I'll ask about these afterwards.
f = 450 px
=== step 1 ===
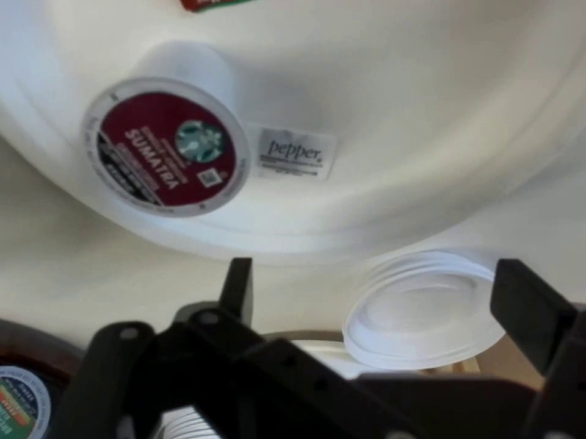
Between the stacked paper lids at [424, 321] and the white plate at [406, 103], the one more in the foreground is the white plate.
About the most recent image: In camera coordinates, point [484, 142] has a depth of 0.179 m.
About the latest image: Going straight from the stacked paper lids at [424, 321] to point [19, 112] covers 0.236 m.
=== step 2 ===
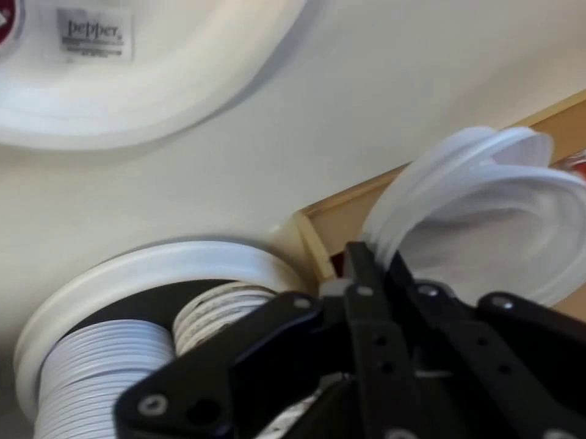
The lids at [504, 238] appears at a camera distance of 0.182 m.
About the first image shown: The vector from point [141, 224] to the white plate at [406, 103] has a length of 0.118 m.
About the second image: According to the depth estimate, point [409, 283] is 0.135 m from the camera.
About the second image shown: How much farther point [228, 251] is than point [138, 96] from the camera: 0.077 m.
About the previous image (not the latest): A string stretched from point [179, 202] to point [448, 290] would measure 0.176 m.
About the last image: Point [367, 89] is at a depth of 0.285 m.
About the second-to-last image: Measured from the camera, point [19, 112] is 0.153 m away.
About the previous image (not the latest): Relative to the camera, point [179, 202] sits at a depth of 0.146 m.
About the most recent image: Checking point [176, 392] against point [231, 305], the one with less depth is point [176, 392].
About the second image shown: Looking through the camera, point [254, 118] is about 0.270 m away.
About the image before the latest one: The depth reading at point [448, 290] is 0.259 m.
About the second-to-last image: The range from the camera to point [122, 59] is 0.158 m.
